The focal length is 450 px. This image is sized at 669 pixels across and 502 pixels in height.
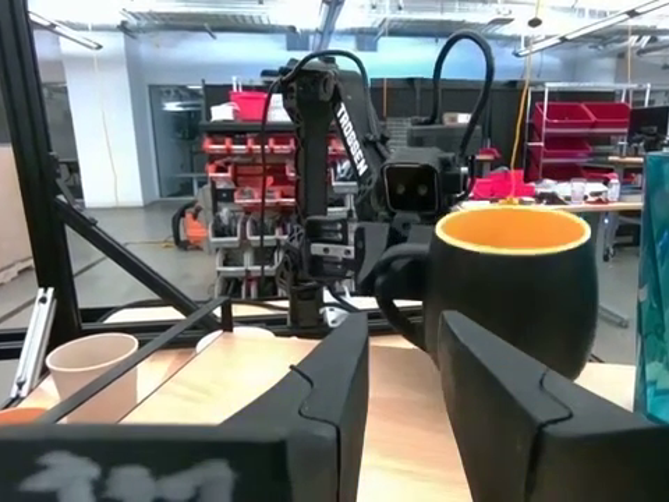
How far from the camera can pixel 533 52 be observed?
464.0 cm

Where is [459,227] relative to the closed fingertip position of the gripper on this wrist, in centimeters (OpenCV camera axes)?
(6.1, -3.3, 16.8)

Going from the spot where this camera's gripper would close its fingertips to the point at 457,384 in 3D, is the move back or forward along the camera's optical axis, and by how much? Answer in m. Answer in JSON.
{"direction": "back", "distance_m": 0.021}

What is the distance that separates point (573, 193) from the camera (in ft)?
8.311

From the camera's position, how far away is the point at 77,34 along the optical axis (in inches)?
189.02

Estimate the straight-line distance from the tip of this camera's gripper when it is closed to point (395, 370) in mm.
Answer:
242

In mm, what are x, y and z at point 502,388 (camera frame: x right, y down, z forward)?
(26, 21, 67)

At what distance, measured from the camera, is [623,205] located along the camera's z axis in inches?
94.27

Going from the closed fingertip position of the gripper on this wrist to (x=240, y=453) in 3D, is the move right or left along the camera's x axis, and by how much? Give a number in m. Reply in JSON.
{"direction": "left", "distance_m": 0.024}

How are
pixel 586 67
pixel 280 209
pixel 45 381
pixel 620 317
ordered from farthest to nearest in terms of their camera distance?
1. pixel 586 67
2. pixel 620 317
3. pixel 280 209
4. pixel 45 381

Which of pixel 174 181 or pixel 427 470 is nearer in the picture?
pixel 427 470

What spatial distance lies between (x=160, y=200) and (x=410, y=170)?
540.6 centimetres

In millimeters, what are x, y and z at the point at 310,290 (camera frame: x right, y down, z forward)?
(-37, 62, 701)

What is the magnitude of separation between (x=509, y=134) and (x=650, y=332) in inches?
182.88

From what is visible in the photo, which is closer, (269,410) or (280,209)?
(269,410)

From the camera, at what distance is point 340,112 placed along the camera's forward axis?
0.541m

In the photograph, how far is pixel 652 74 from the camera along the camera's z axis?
15.002ft

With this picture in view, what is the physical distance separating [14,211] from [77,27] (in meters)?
2.356

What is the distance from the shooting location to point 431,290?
10.03 inches

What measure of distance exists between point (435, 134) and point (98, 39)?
557.0 cm

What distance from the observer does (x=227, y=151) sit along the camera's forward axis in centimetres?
220.8

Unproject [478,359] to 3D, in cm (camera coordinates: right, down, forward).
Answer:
(2.5, 1.9, 7.7)

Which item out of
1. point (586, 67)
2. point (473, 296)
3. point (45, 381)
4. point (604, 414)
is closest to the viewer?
point (604, 414)

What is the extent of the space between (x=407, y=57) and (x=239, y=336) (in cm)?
495.7

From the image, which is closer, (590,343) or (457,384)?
(457,384)

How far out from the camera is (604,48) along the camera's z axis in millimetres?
4648

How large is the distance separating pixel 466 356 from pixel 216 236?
2278mm
